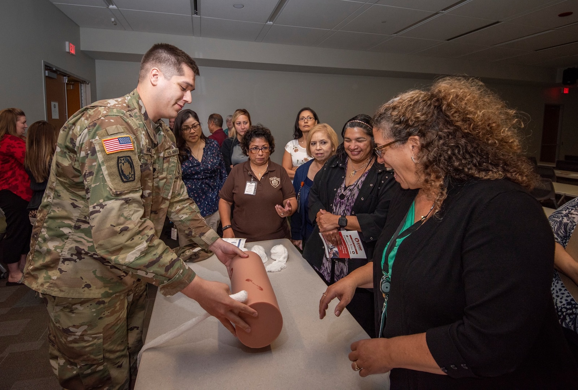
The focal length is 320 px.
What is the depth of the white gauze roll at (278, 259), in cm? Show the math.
Endpoints: (281, 244), (274, 272)
Actual size ≈ 14.7 cm
Size in the image = √((281 - 274)² + (272 - 244)²) = 29 px
Depth = focal length × actual size / size in the image = 320 × 14.7 / 29 = 162.2 cm
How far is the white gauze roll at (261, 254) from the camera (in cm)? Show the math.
Endpoints: (253, 246), (267, 260)
Actual size ≈ 10.9 cm
Size in the image = √((267 - 253)² + (260 - 246)²) = 20 px
Depth = focal length × actual size / size in the image = 320 × 10.9 / 20 = 174.4 cm
